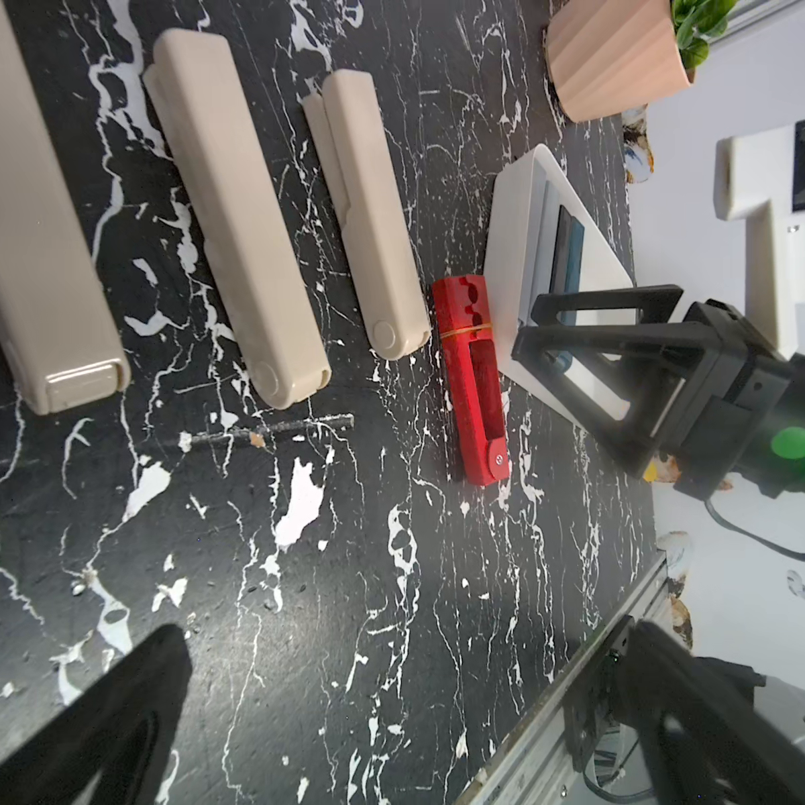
How far ahead along the tool axis is the white storage box @ (510, 230) from the TCP?
a. 0.31m b. 0.46m
-> a
My hand camera: how far up or down to the white storage box @ (510, 230) from my aim?
a. up by 0.04m b. down by 0.04m
-> a
If I wanted my jaws lined up with the white storage box @ (510, 230), how far would I slide sideways?
a. right by 0.08m b. left by 0.08m
-> a
